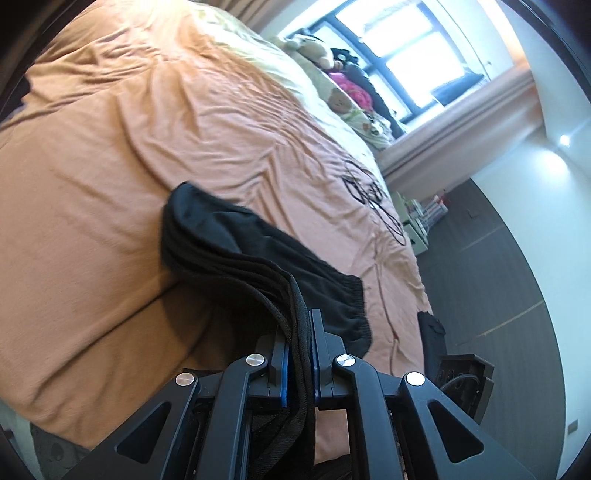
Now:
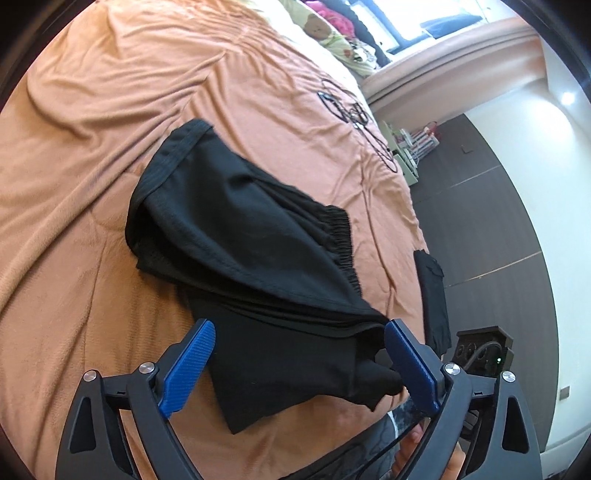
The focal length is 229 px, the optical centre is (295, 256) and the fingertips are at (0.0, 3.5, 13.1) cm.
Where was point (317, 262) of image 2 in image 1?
[338, 315]
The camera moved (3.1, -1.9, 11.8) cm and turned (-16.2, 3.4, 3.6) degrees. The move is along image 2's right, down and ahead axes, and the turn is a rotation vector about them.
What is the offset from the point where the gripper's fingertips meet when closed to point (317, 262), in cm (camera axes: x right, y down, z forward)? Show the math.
In image 1: (338, 315)
Lens distortion: too large to triangulate
Estimated depth ≈ 17.4 cm
Right of the camera = (x - centre x) · depth / focal length = (317 - 295) · 17.4 / 229 = 1.7 cm
Down from the camera = (y - centre y) · depth / focal length = (262 - 256) · 17.4 / 229 = 0.5 cm
From the fingertips = (right, down, depth) - fingertips = (1.7, 0.5, 17.4) - (0.0, 3.5, 13.1) = (1.7, -3.0, 4.3) cm
Between the fingers? no
